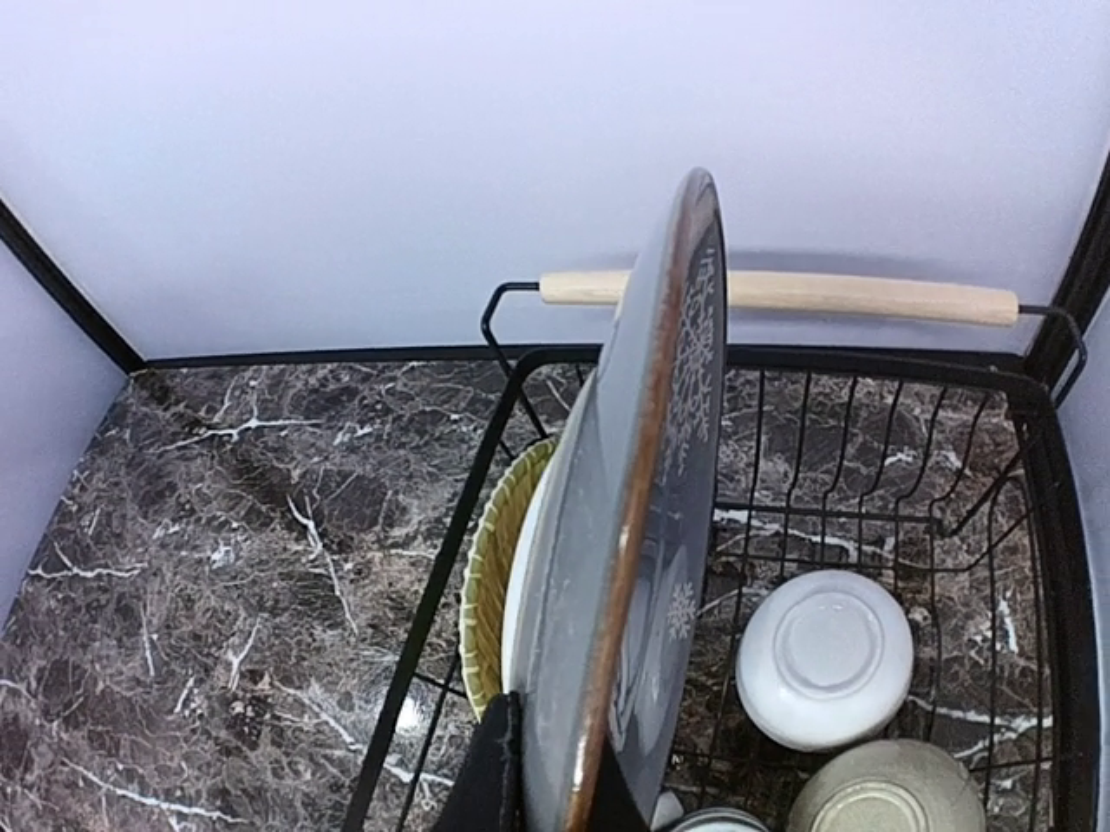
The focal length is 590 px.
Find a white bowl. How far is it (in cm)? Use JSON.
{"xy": [826, 649], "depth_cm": 27.1}
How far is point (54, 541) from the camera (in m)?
0.60
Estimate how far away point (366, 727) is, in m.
0.38
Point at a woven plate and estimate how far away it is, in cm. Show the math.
Location: (507, 507)
Opposite edges: (467, 696), (522, 454)
Size in pixels = √((522 - 467)² + (696 - 454)²) = 248 px
Actual size ≈ 11.4 cm
Distance = focal length · actual size / size in pixels = 590 · 11.4 / 248 = 27.1 cm
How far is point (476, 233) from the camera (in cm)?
48.4
